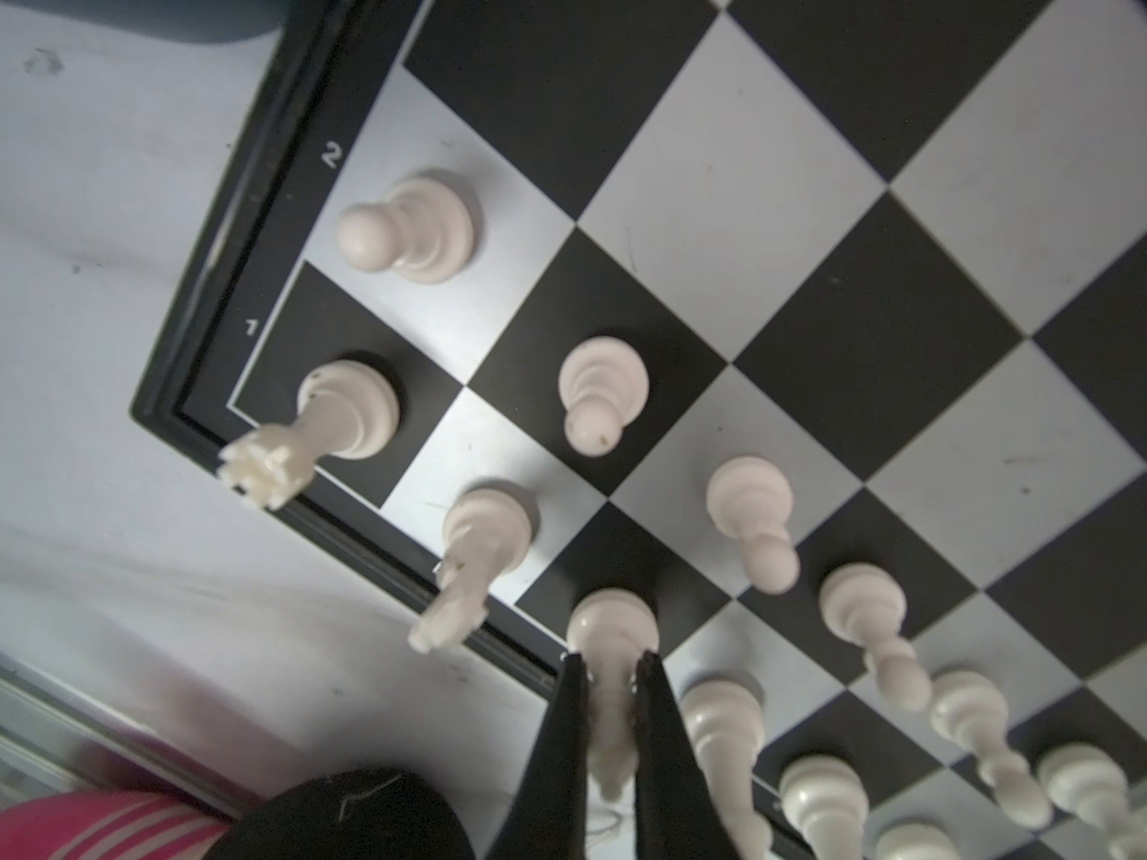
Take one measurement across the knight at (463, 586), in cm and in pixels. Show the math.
True size ≈ 3.0 cm
Edges: (437, 649), (505, 490)
Size in pixels = √((505 - 437)² + (649 - 490)²) = 173 px
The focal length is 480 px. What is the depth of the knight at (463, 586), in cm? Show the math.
Distance from the camera = focal length × true size / size in pixels = 480 × 3.0 / 173 = 8.3 cm
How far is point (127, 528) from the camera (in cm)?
13.8
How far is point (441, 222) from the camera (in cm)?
7.7
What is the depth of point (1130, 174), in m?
0.074
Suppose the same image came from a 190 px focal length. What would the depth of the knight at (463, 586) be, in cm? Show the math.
Distance from the camera = focal length × true size / size in pixels = 190 × 3.0 / 173 = 3.3 cm
